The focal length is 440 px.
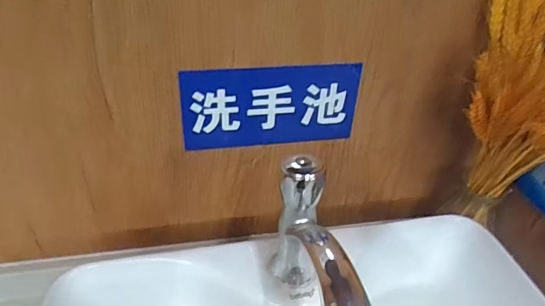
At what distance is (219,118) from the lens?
1.575 feet

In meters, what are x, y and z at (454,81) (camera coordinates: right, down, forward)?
(0.212, -0.083, 0.508)

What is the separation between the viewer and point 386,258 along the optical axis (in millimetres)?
536

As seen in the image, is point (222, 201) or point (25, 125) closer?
point (25, 125)

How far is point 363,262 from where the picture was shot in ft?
1.778

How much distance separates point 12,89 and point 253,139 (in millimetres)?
245

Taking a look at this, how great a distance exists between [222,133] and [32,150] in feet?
0.651

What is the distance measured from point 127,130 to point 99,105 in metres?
0.039

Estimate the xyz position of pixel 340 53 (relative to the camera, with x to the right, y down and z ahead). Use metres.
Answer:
(0.073, -0.107, 0.466)

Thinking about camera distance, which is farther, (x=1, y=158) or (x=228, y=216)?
(x=228, y=216)

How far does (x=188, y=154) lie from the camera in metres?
0.498

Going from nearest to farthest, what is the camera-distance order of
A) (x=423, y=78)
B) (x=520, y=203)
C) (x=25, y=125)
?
(x=25, y=125), (x=423, y=78), (x=520, y=203)

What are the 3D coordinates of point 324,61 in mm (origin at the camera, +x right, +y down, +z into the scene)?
(56, -99, 468)

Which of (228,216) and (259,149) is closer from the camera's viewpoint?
(259,149)

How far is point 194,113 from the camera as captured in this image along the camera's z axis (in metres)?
0.469

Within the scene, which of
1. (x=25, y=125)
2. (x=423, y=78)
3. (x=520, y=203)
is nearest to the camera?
(x=25, y=125)

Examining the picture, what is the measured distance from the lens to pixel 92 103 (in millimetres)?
441

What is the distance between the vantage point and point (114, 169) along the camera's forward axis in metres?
0.493

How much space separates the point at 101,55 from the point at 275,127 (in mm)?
198

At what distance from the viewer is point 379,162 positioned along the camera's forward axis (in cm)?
56.7

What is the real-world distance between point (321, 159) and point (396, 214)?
0.170 meters

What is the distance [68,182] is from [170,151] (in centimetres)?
11.8

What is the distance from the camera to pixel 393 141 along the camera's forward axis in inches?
21.65
